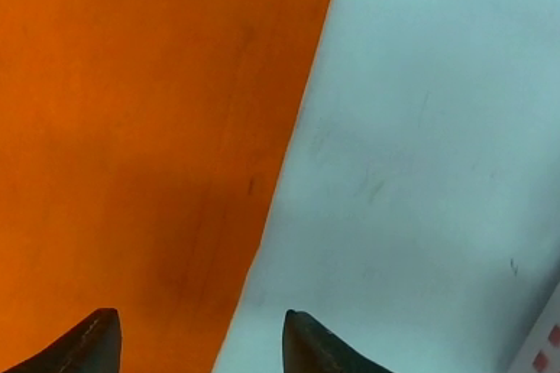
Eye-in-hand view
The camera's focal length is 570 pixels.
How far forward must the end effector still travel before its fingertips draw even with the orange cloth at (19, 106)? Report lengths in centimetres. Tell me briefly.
Estimated 4.7cm.
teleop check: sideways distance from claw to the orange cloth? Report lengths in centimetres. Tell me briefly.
Close to 4.9cm left.
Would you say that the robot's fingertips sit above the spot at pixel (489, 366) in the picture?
Yes.
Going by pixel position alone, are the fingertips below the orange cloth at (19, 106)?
Yes.
